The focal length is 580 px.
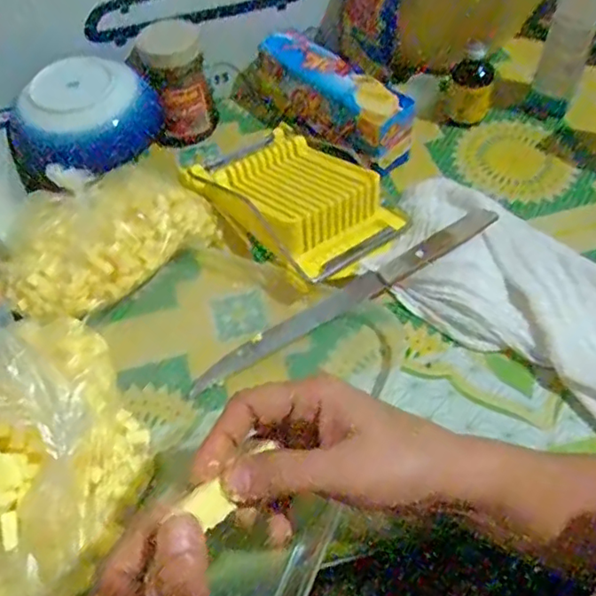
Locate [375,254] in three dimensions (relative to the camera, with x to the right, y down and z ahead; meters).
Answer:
(0.064, -0.036, 0.480)

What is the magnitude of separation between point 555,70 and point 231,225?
0.40m

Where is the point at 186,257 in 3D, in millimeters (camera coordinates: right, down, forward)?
(-93, -34, 489)

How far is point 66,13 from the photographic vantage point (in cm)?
53.0

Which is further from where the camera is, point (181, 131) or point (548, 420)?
point (181, 131)

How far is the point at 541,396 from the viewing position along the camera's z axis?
416mm

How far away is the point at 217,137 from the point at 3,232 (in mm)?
249

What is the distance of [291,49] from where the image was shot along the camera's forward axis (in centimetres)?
57.8

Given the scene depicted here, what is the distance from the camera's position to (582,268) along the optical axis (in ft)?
1.46

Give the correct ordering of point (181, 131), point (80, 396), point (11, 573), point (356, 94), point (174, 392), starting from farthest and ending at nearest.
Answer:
point (181, 131)
point (356, 94)
point (174, 392)
point (80, 396)
point (11, 573)

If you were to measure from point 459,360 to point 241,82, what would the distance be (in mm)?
389

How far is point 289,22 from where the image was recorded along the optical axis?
0.61 metres

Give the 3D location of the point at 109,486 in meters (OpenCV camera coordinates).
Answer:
(-0.119, 0.119, 0.368)

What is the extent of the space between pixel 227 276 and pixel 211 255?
0.02m

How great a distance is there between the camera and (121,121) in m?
0.53

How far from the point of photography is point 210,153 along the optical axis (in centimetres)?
60.2

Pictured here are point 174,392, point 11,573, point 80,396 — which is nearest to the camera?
point 11,573

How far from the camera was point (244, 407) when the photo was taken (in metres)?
0.29

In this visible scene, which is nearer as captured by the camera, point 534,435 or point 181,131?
point 534,435

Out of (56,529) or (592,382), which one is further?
(592,382)

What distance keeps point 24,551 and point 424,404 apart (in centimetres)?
26.7

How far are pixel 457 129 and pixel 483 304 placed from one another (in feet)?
0.76

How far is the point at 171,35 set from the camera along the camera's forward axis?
56.6 cm
